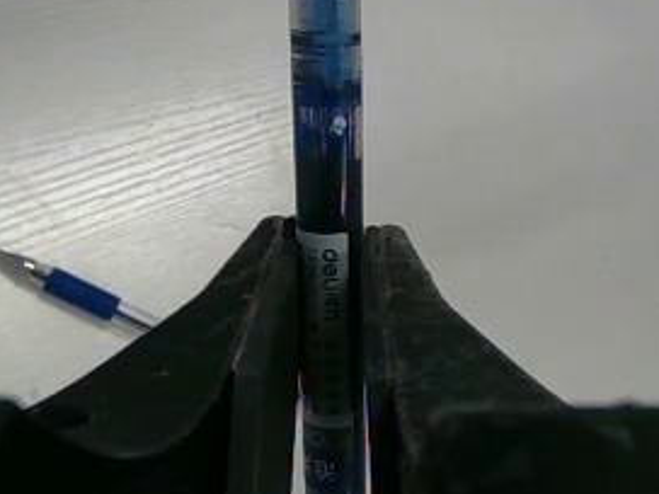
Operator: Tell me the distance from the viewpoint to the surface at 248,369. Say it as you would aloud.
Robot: Nine centimetres
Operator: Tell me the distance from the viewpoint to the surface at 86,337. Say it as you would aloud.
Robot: Thirty-eight centimetres
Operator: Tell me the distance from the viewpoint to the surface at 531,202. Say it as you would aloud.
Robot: Forty-nine centimetres
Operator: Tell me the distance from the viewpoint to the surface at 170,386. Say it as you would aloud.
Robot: Nine centimetres
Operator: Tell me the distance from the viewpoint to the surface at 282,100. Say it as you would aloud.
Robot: Forty-five centimetres
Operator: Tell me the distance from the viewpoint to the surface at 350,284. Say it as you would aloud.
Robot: Fourteen centimetres
